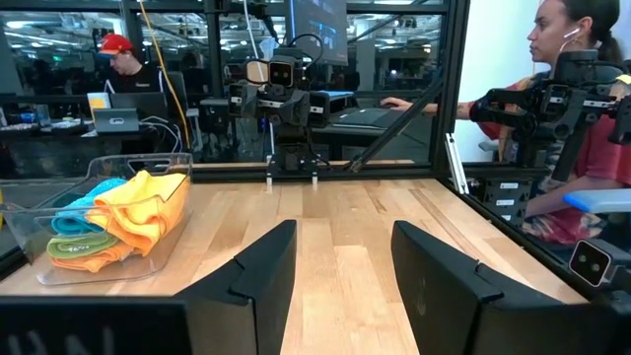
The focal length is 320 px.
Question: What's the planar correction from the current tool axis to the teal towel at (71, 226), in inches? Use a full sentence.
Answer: The alignment correction needed for the teal towel at (71, 226) in gripper coordinates is 12.5 in to the left and 5.2 in down.

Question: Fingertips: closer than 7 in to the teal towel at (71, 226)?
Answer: no

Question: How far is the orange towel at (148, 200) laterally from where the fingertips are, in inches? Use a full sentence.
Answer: Lining my fingers up with the orange towel at (148, 200) takes a sideways move of 8.8 in to the left.

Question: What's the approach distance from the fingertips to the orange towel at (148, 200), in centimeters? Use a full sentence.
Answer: Along the tool axis, the orange towel at (148, 200) sits beyond the tool tip by 26.8 cm.

